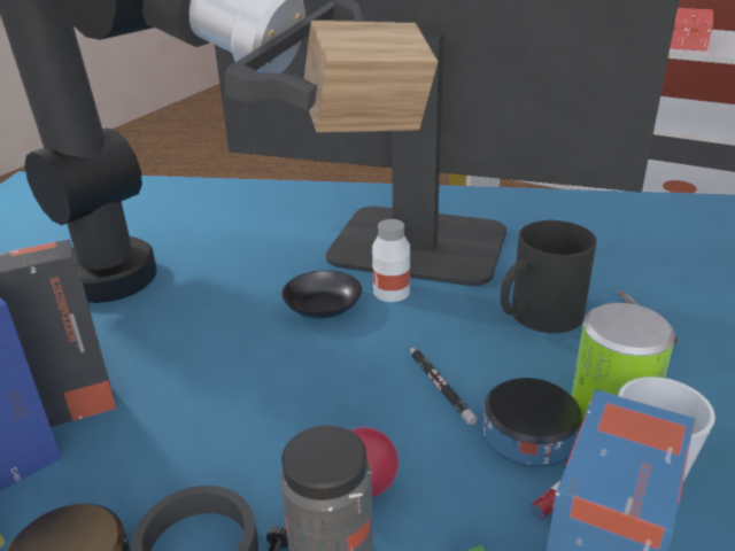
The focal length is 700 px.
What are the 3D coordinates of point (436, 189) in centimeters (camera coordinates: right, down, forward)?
(8.7, -10.7, 87.7)

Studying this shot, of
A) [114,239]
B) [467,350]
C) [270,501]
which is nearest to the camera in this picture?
[270,501]

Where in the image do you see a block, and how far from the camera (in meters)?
[369, 76], 0.461 meters

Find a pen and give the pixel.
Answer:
(443, 387)

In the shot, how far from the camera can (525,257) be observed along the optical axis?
74.6cm

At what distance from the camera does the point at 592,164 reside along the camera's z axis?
0.816 meters

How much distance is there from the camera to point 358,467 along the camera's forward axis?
1.509ft

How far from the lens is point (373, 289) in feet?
2.776

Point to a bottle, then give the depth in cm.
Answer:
(391, 262), 80.4 cm

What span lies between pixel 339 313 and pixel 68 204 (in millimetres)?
322

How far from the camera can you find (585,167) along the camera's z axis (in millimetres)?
820

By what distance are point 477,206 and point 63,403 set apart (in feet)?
2.090

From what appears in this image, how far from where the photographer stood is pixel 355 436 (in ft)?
1.587

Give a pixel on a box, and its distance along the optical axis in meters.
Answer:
(56, 331), 0.620 meters

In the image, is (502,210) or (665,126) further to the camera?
(665,126)

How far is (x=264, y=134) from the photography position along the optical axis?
92.9cm

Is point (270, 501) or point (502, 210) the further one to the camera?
point (502, 210)

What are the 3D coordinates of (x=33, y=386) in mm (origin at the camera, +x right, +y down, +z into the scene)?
(-278, 92, 583)

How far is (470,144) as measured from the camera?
2.784ft

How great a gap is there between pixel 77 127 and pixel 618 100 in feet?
1.954

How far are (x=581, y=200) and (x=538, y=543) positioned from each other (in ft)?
2.089
